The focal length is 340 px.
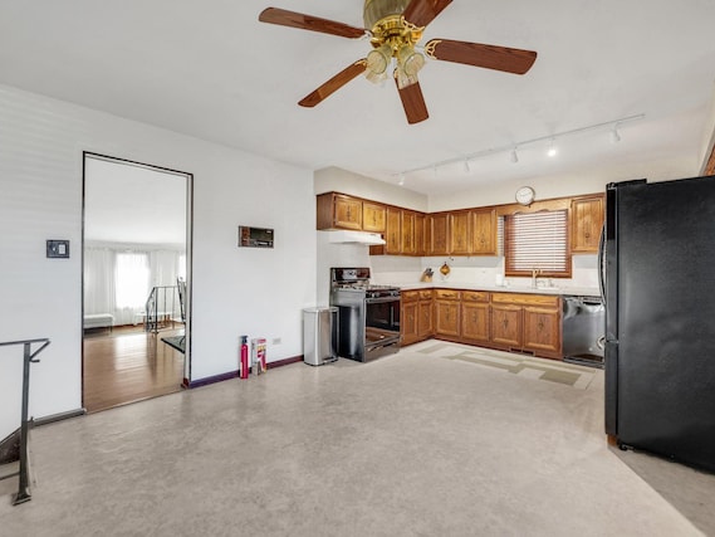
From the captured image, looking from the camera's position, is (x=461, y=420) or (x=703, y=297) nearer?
(x=703, y=297)

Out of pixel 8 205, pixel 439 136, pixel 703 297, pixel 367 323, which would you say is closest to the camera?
pixel 703 297

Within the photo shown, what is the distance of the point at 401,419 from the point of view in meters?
2.93

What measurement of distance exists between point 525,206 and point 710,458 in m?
4.01

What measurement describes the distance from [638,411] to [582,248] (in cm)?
311

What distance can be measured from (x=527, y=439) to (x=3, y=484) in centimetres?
368

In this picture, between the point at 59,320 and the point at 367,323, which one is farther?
the point at 367,323

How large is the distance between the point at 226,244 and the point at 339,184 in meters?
1.81

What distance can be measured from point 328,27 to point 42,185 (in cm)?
277

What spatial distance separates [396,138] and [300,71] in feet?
5.09

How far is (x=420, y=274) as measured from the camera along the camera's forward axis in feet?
22.8

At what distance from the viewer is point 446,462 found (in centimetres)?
228

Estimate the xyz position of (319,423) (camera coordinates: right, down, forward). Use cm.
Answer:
(-32, 129, 286)

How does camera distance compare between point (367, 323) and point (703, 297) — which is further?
point (367, 323)

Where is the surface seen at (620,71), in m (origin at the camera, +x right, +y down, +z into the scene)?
(1.88, -1.41, 2.46)

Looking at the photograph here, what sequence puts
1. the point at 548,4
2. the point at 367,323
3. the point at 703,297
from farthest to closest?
1. the point at 367,323
2. the point at 703,297
3. the point at 548,4

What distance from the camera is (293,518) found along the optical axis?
1.77 meters

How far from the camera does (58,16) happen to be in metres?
1.92

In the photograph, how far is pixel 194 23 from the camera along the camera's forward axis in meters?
1.98

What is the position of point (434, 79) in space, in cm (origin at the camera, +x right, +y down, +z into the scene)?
(58, -142, 258)

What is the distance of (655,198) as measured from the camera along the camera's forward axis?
236 centimetres

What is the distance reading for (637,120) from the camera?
3.25 metres

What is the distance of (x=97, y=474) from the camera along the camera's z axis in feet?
7.00
